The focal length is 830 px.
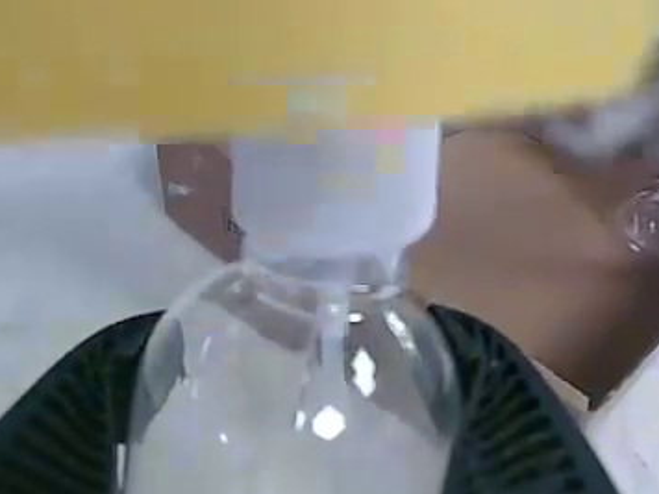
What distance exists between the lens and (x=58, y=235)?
0.994 ft

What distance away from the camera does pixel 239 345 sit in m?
0.12

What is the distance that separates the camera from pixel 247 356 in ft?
0.39

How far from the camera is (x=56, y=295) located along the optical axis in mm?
283

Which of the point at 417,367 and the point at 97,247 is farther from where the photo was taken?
the point at 97,247

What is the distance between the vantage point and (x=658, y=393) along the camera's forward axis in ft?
0.94

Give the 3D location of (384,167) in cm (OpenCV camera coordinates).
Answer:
(0.7, -1.0, 10.0)

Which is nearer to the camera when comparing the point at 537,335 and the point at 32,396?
the point at 32,396

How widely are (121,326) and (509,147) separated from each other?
27.9 cm

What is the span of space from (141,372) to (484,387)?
1.87 inches

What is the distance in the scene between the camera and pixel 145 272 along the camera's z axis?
0.969 feet

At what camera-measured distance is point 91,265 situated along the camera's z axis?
0.29m

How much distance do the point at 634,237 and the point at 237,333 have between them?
0.866 ft

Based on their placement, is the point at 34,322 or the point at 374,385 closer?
the point at 374,385

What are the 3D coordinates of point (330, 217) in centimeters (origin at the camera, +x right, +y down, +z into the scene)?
(0.0, -0.4, 10.3)

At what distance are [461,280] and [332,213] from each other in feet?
0.75

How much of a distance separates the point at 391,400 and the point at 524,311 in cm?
21.1

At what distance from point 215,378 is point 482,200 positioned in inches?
9.85

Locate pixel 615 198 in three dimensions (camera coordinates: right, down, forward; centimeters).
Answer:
(11.8, -2.0, 34.9)

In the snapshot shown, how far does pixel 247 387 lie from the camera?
11.8cm

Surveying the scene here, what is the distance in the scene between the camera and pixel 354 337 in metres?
0.11
